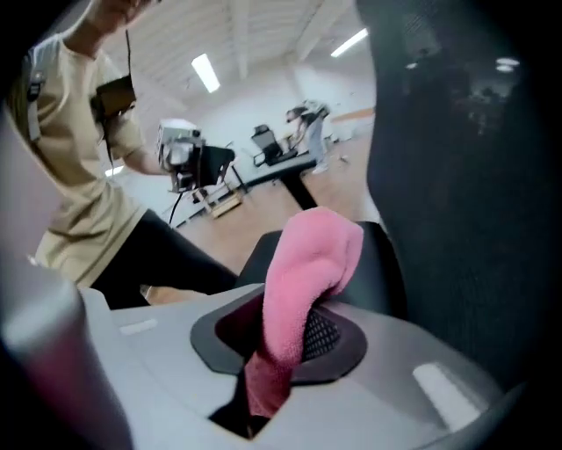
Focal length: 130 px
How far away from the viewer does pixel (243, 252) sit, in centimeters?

Approximately 126.9 cm.

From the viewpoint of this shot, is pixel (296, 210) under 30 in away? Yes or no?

No.

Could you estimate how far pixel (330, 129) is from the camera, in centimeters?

Depth: 326.1 cm.

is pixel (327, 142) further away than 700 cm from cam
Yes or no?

No.

